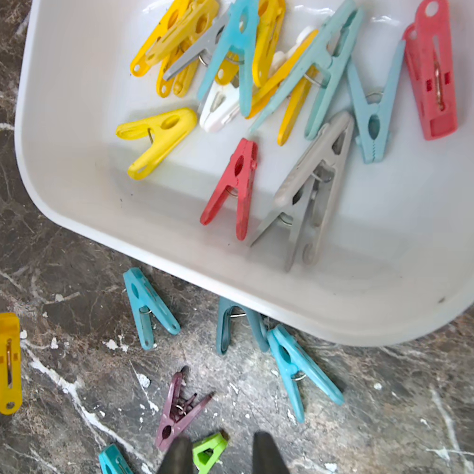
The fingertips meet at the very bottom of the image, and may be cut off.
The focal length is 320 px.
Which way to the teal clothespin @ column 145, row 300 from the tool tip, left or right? left
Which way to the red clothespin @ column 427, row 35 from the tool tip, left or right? right
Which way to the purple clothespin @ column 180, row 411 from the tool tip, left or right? left
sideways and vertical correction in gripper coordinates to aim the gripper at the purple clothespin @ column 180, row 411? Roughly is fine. left: 3 cm, then down: 10 cm
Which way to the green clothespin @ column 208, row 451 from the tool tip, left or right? left
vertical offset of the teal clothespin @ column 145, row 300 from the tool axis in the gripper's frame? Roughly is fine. down: 3 cm
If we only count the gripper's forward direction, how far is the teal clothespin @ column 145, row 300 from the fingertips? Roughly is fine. 13 cm
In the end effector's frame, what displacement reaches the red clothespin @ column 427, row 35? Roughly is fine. right: 9 cm, then up: 11 cm, then forward: 11 cm
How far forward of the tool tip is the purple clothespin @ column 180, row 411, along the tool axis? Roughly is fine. 10 cm
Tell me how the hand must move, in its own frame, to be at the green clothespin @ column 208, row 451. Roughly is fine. left: 1 cm, then down: 12 cm, then forward: 9 cm
